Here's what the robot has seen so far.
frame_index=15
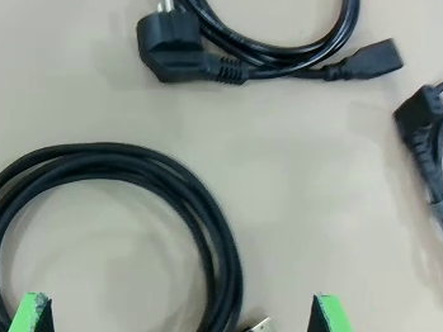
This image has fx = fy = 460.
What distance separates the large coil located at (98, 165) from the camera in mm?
around 242 millimeters
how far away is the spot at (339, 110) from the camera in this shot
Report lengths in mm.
around 302 millimeters
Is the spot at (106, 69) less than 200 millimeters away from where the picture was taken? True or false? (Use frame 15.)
false
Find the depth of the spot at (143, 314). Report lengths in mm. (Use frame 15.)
around 247 millimeters
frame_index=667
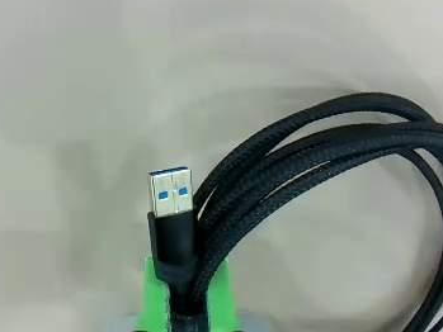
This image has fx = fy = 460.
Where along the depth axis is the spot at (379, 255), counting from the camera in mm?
around 197 millimeters
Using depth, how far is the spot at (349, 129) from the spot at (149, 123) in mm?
around 74 millimeters
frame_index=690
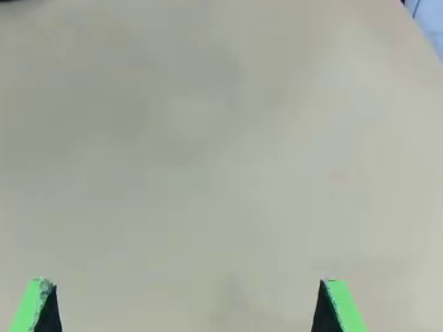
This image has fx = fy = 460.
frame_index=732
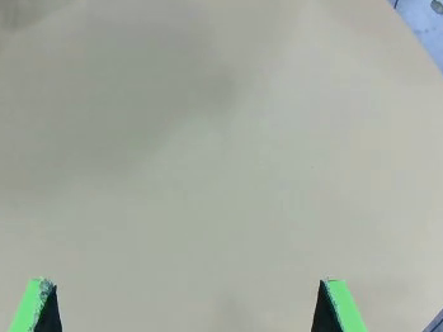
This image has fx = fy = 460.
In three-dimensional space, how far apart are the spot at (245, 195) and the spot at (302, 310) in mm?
around 106 millimeters
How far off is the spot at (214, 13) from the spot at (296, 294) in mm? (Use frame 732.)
around 261 millimeters
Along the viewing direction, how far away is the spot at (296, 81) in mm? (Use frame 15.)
around 296 millimeters
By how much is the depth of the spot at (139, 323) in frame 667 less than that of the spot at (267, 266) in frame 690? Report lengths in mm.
251 millimeters
